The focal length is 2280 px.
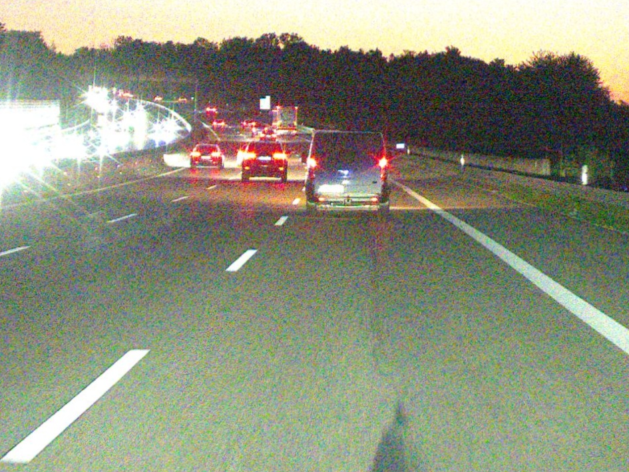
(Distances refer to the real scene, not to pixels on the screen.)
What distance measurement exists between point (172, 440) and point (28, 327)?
747 centimetres

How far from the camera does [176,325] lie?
19.9m

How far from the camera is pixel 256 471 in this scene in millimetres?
11066

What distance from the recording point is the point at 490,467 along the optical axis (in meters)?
11.2

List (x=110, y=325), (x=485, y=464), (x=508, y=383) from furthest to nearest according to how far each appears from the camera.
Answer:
(x=110, y=325) > (x=508, y=383) > (x=485, y=464)

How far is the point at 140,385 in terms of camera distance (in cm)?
1483

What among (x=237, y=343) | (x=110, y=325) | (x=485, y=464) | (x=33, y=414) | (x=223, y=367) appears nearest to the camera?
(x=485, y=464)

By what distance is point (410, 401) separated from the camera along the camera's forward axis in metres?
14.2

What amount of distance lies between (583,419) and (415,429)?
110 centimetres

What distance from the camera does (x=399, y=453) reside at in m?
11.6

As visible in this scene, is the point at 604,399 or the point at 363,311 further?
the point at 363,311

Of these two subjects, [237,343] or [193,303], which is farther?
[193,303]

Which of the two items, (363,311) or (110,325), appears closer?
(110,325)

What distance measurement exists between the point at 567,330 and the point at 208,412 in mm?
7147

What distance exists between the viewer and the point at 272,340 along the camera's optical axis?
18516mm

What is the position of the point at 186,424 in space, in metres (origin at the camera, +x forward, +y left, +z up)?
(12.89, 0.72, -1.05)

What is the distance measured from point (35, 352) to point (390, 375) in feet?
9.94

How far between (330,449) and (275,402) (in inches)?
87.2

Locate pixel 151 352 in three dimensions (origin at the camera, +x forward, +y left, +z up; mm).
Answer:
(17293, 1229, -873)

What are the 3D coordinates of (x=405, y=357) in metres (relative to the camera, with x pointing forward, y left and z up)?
(17.04, -0.68, -0.90)

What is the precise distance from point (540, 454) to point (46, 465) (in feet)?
8.20

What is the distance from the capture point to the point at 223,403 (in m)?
14.0

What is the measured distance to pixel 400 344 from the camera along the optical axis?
18.3m
